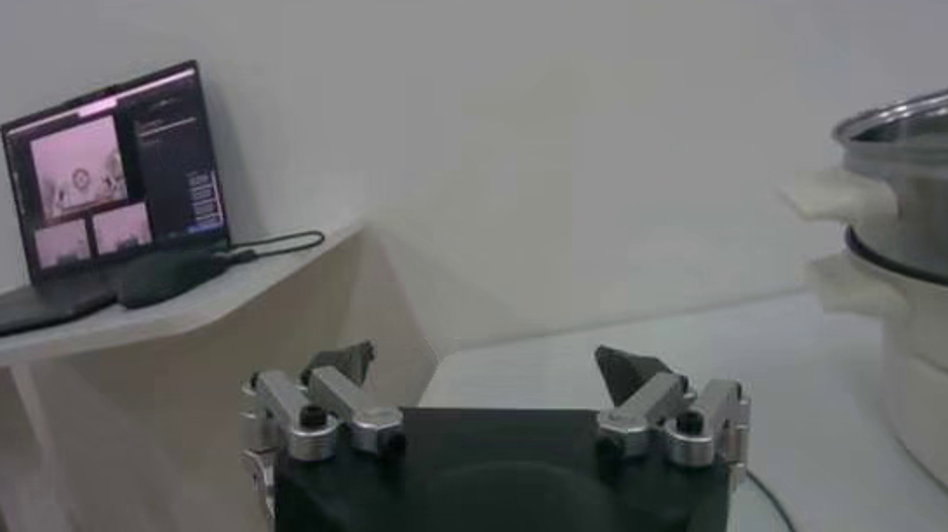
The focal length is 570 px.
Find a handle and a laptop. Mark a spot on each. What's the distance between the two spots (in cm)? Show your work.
Handle: at (837, 195), depth ~ 32.4 cm
Laptop: at (115, 181), depth ~ 79.8 cm
Offset across the image ~ 70.3 cm
Depth offset = 79.8 - 32.4 = 47.4 cm
Total distance = sqrt(offset across the image**2 + depth offset**2) = sqrt(70.3**2 + 47.4**2) = 84.8 cm
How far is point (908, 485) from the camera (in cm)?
35.8
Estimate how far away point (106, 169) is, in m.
0.799
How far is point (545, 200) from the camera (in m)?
0.705
